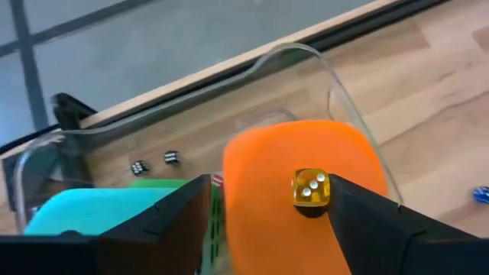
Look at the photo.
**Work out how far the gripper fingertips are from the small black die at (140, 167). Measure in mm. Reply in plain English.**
That's about 221 mm.

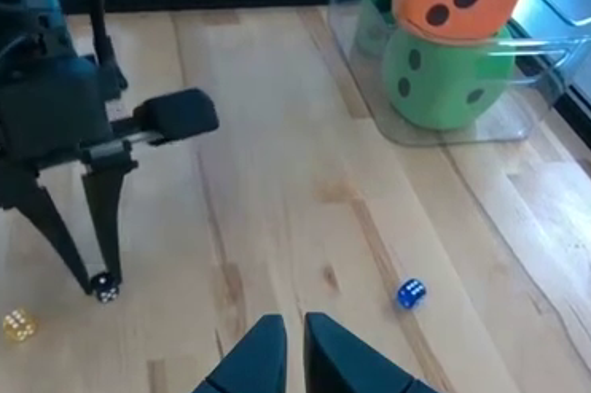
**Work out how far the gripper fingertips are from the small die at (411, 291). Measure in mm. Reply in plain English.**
That's about 250 mm.

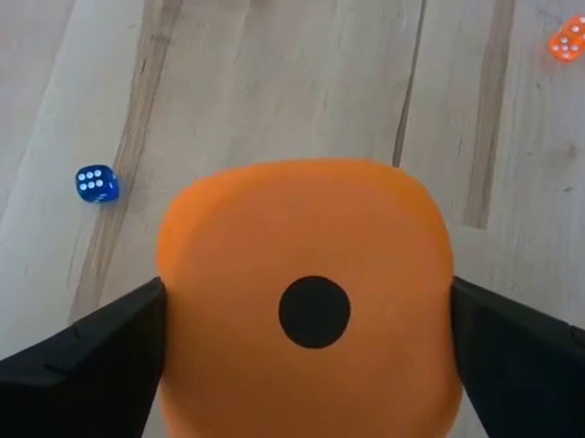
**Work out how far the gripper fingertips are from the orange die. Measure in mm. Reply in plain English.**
That's about 184 mm.

